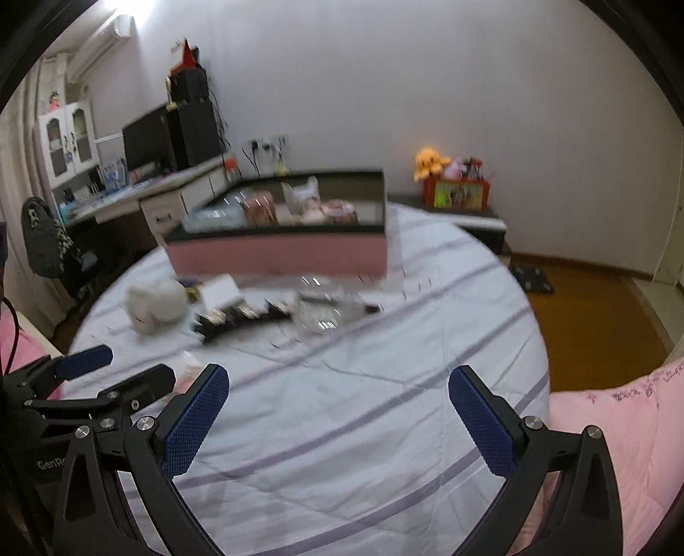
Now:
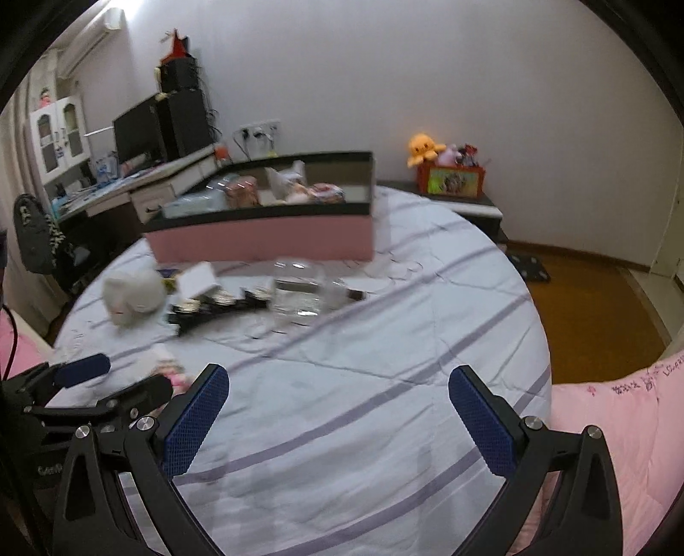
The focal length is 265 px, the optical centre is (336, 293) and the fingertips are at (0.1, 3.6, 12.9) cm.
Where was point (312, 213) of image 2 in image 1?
[328, 231]
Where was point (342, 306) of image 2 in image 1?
[359, 318]
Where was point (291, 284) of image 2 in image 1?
[313, 298]
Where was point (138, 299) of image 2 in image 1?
[161, 309]
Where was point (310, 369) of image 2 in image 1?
[331, 376]
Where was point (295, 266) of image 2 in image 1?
[314, 280]
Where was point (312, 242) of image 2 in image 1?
[329, 258]
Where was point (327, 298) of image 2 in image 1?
[345, 311]
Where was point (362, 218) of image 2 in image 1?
[376, 237]
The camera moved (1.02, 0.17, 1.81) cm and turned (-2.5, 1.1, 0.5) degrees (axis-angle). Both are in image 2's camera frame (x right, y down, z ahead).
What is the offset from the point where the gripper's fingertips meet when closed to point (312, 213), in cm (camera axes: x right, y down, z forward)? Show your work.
In image 1: (328, 231)
Lens distortion: too large to triangulate
Estimated depth ~ 21.9 cm
Right of the camera ~ -2.1 cm
Down from the camera ~ -6.9 cm
Offset = (right, down, depth) - fingertips = (-2.1, -6.9, 21.9) - (0.1, 3.6, 12.9) = (-2.2, -10.5, 9.0) cm
Between the fingers? no
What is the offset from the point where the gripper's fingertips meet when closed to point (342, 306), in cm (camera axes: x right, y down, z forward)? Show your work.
In image 1: (359, 318)
Lens distortion: small
With the camera's turn undone = (359, 318) rotated by (2.5, -1.1, -0.5) degrees = (354, 306)
Parallax in x = 354 - 342 = 12 px
Pixels from centre = 354 - 336 = 18 px
Depth = (focal length * move right - pixels from centre * move ahead) / parallax = (265 * 1.02 - 18 * 1.81) / 12 = (270.3 - 32.58) / 12 = 237.72 / 12 = 19.8 cm
Right of the camera = (x - centre x) * depth / focal length = (342 - 336) * 19.8 / 265 = 0.4 cm
Down from the camera = (y - centre y) * depth / focal length = (306 - 293) * 19.8 / 265 = 1.0 cm
Offset = (right, down, depth) - fingertips = (0.4, 1.0, 19.8) - (0.1, 3.6, 12.9) = (0.3, -2.6, 6.9) cm
Between the fingers? no
